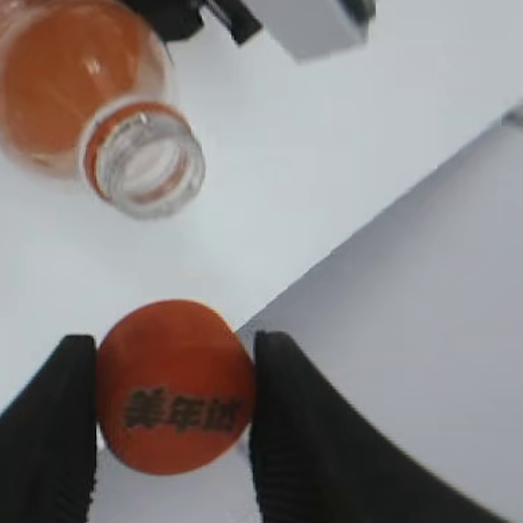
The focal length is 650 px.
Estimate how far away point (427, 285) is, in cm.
64.0
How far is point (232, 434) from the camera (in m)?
0.115
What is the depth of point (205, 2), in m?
0.283
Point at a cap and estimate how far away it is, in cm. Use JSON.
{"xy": [175, 387], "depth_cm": 11.0}
